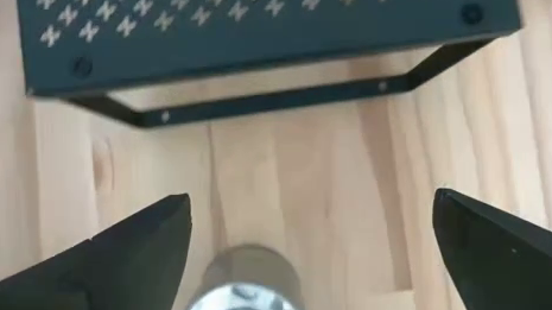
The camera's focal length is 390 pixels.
* **distance from camera to the silver holder at (247, 307) (centimetres):** 20
* **point (93, 127) depth (from camera) (centimetres):** 30
* **farthest of point (223, 74) and point (86, 120):** point (86, 120)
